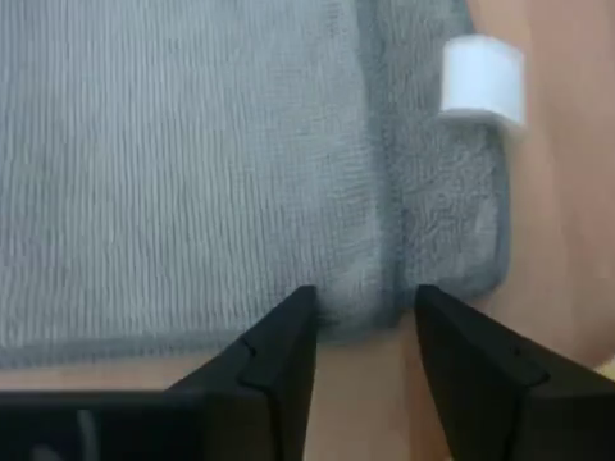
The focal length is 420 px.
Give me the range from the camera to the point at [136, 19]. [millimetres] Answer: 131
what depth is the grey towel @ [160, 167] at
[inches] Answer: 4.6
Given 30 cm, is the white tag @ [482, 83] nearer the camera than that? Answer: yes
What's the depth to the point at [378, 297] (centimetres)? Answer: 10.7
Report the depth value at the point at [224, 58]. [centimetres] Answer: 12.7
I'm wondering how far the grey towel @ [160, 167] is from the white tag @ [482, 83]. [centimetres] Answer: 9.4
